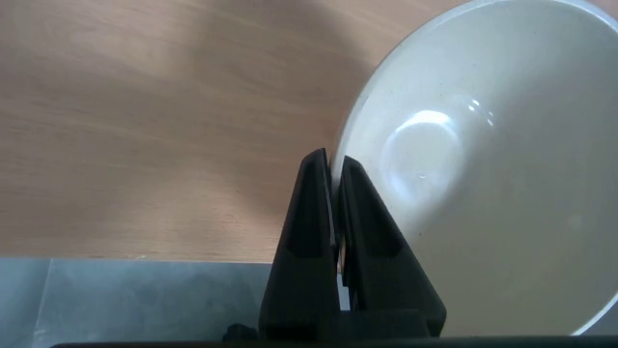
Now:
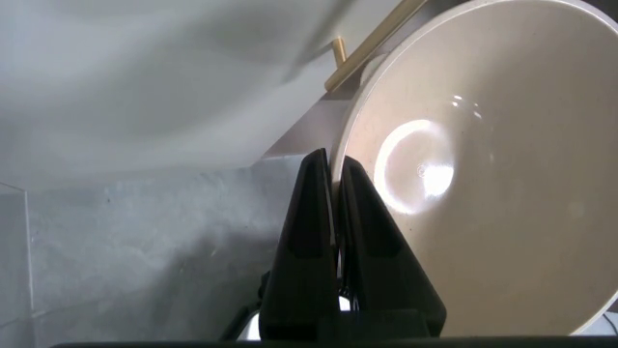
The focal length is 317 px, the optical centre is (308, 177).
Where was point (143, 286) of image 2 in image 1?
[125, 325]
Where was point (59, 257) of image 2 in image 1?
[65, 288]
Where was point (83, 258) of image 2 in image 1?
[83, 292]
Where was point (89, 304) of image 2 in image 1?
[77, 333]
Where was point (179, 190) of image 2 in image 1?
hidden
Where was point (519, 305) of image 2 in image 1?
out of view
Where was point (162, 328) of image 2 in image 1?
out of view
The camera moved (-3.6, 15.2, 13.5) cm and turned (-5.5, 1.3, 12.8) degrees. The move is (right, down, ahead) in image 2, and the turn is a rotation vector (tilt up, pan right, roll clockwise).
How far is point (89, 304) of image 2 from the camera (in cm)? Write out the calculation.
In image 1: (77, 333)
Lens distortion: small
With the camera's turn undone = (77, 333) rotated by (5.5, -1.3, -12.8) degrees = (113, 345)
Shift in y = 345 - 304 = 41 px
Pixels from centre = 345 - 177 = 168 px
Depth = (focal length × move down - pixels from centre × move ahead) / shift = (317 × 15.2 - 168 × 13.5) / 41 = (4818.4 - 2268) / 41 = 2550.4 / 41 = 62.2 cm
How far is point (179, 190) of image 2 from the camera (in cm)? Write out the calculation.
In image 1: hidden, so can't triangulate
Depth by eye ≈ 69.6 cm
